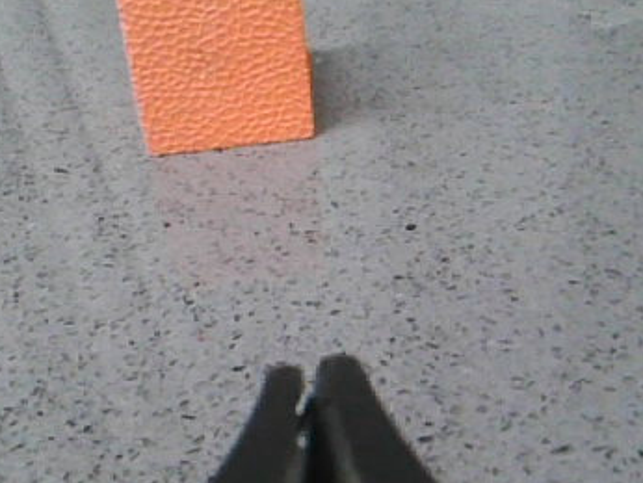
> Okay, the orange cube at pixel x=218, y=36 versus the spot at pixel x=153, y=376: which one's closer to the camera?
The spot at pixel x=153, y=376.
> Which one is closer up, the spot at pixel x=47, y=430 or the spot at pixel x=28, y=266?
The spot at pixel x=47, y=430.
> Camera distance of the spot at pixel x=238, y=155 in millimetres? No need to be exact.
315 millimeters.
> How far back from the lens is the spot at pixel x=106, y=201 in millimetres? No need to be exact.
296 millimeters.
